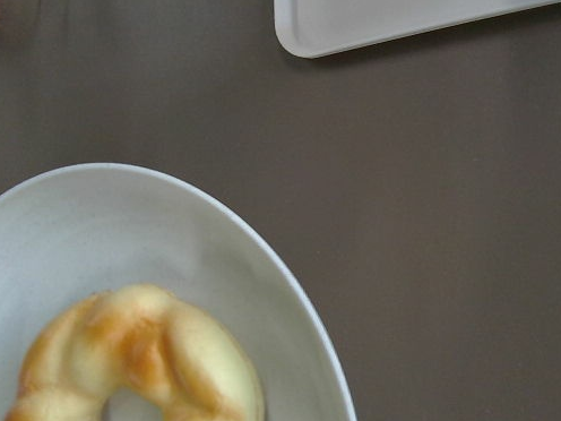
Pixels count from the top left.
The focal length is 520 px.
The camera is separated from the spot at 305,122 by 41.5 centimetres.
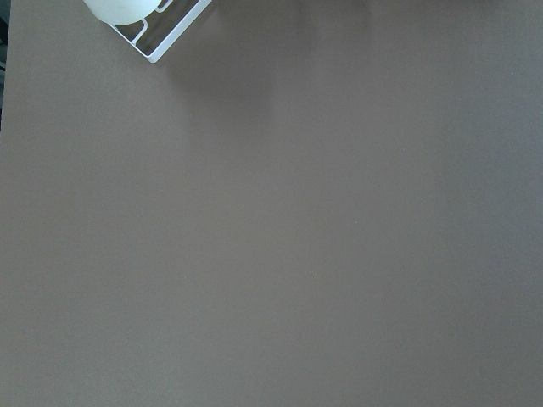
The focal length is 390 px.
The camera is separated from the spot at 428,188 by 37.0 centimetres.
